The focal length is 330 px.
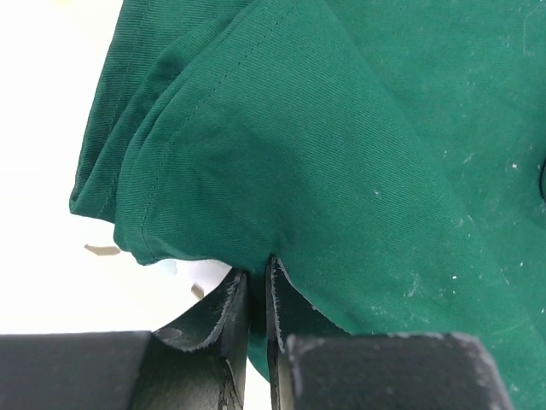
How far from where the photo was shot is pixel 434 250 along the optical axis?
150 mm

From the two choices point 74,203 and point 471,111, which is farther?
point 471,111

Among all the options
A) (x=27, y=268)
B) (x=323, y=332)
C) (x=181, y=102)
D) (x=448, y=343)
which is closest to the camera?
(x=448, y=343)

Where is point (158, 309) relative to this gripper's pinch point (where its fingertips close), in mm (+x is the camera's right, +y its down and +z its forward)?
(-46, 22, 1)

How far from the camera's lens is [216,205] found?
0.415 feet

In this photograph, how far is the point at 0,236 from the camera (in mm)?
128

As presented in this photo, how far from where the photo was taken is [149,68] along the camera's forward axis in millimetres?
114

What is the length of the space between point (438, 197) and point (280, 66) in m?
0.086

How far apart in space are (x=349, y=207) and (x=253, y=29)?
0.074 meters

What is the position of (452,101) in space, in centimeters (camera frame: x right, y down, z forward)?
(8.0, -4.9, 15.2)

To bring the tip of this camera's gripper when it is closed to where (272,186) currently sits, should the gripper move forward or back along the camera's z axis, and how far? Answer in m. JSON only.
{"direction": "back", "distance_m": 0.019}

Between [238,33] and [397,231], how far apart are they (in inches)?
3.89

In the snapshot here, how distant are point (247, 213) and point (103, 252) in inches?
2.49

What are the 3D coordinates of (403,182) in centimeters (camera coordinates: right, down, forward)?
(5.1, -1.0, 13.5)

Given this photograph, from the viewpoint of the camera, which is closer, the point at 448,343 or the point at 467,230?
the point at 448,343

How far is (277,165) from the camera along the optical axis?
0.411ft

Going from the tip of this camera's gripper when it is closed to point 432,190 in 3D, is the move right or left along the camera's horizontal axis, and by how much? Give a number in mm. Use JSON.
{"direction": "right", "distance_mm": 73}

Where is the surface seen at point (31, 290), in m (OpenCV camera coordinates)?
(-0.102, 0.034, 0.136)

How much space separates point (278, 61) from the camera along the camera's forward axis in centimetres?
11.4

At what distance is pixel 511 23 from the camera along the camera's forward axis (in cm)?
15.0

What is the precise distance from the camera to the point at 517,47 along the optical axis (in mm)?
153

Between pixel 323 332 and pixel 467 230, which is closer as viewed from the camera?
pixel 323 332

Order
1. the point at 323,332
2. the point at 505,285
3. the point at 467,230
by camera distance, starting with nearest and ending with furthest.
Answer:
the point at 323,332
the point at 467,230
the point at 505,285

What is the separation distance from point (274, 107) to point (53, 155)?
3.34 inches

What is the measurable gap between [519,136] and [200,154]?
154mm

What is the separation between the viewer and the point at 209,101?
11.2 cm

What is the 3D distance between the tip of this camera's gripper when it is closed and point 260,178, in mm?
41
